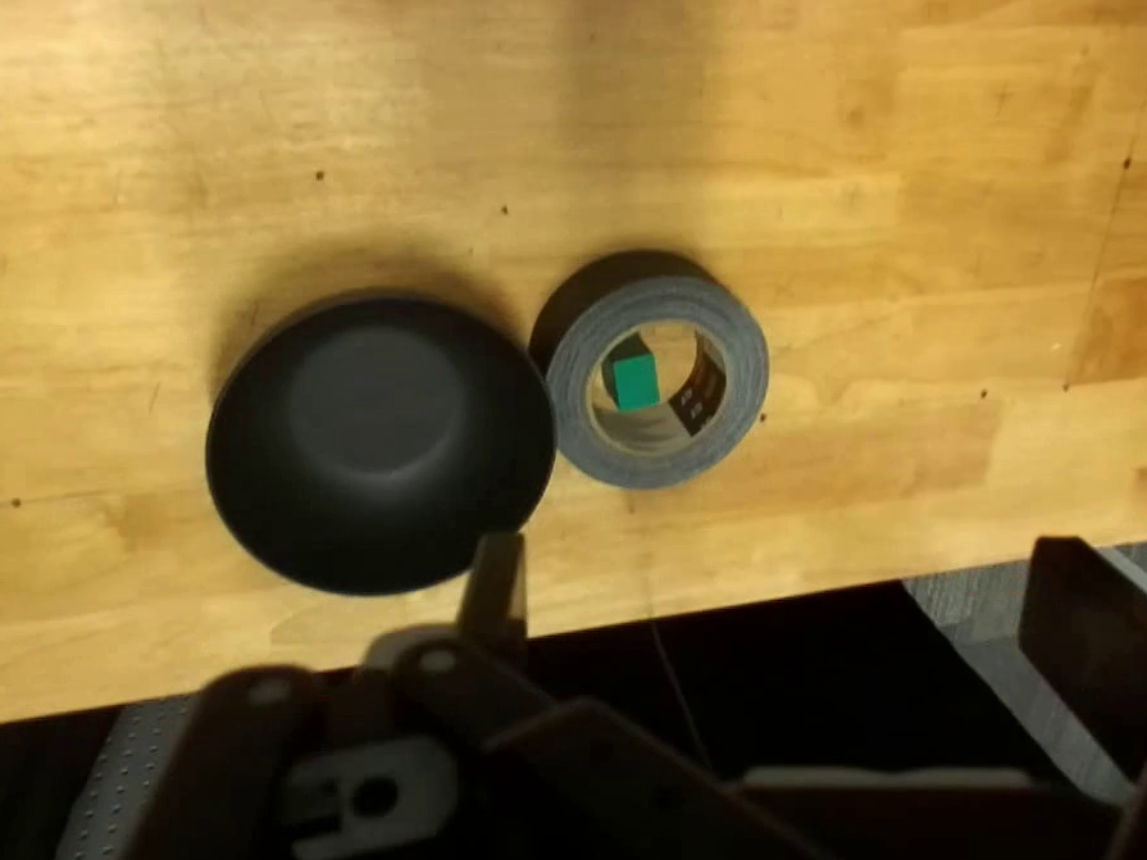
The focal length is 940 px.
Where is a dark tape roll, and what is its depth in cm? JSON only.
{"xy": [642, 449], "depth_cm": 53.0}
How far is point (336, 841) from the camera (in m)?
0.113
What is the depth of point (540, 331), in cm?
51.1
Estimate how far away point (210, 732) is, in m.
0.100
